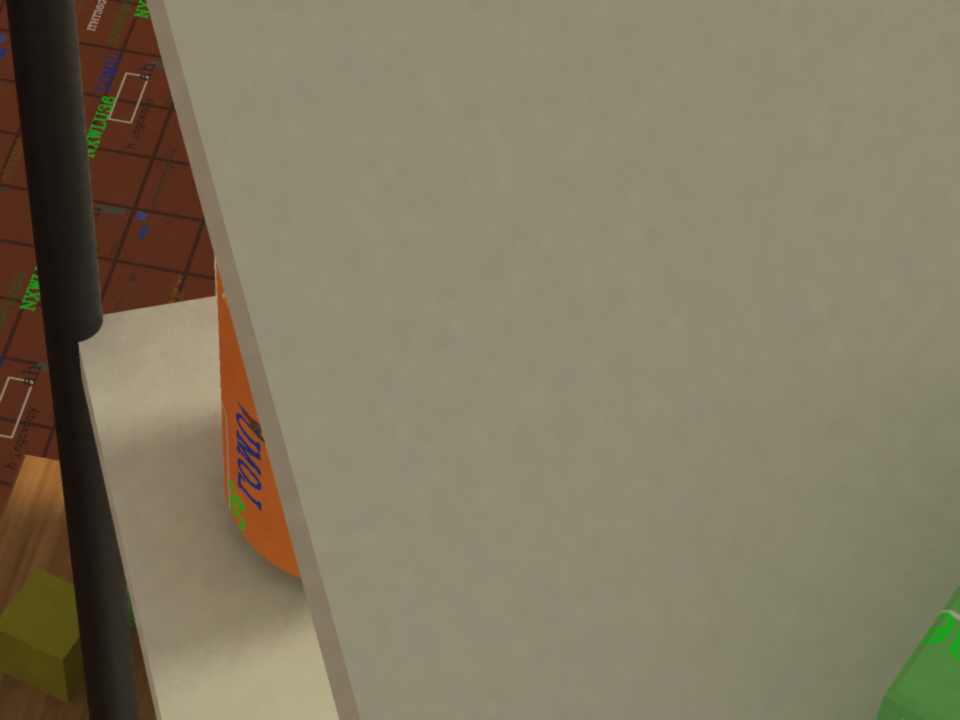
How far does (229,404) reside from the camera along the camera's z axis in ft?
2.05

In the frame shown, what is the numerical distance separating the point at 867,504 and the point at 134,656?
0.70m

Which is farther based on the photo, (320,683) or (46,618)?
(46,618)

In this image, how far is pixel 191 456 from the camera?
67.8 centimetres

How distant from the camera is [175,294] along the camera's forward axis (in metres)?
2.10

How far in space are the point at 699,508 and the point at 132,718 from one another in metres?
0.56

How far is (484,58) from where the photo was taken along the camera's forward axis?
1.195 ft

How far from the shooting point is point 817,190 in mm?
352

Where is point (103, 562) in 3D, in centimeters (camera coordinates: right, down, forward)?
(-10.8, 5.8, 77.8)

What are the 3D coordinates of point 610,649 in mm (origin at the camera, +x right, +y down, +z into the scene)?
(15, 33, 306)

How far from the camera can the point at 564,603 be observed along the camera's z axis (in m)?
0.31

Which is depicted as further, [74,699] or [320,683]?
[74,699]

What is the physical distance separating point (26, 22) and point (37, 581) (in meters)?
0.41

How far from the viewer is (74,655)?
0.97m

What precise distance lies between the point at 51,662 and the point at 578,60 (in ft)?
2.10

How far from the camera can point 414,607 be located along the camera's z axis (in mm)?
308

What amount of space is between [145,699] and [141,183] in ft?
4.00

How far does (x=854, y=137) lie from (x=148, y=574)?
33.4cm

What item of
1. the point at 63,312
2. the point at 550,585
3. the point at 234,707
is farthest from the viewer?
the point at 63,312

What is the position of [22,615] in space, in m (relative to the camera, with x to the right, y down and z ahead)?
(-0.164, 0.092, 0.970)

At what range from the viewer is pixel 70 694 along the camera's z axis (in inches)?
38.61

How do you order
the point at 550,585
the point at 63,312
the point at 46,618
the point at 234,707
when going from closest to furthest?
the point at 550,585 < the point at 234,707 < the point at 63,312 < the point at 46,618
